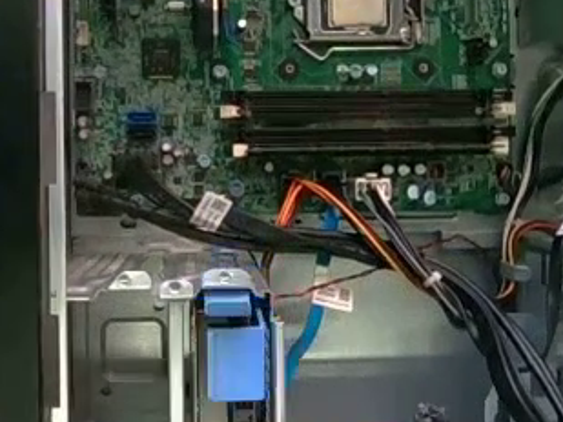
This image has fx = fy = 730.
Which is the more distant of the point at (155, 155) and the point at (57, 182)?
The point at (155, 155)

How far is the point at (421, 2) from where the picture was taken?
0.404 metres

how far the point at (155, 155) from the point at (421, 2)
0.170 metres

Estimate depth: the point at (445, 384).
0.438 metres

